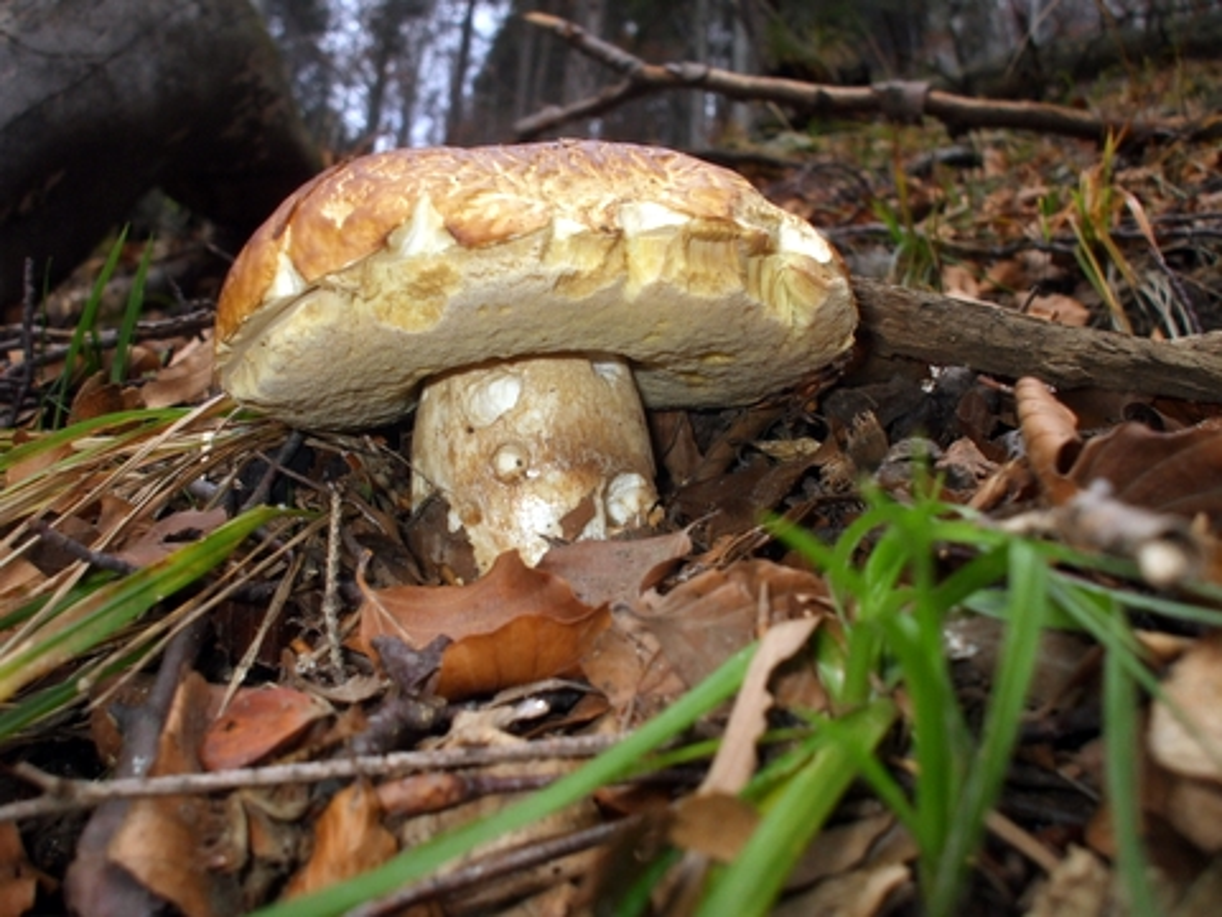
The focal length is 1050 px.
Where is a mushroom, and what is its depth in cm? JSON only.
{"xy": [528, 319], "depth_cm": 25.4}
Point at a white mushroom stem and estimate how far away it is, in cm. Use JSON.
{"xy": [535, 454], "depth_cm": 29.4}
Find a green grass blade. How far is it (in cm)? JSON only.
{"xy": [85, 332], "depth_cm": 37.8}
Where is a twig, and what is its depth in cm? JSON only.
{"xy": [831, 95], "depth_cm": 63.2}
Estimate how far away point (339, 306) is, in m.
0.24
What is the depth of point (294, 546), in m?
0.28
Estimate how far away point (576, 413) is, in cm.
29.7
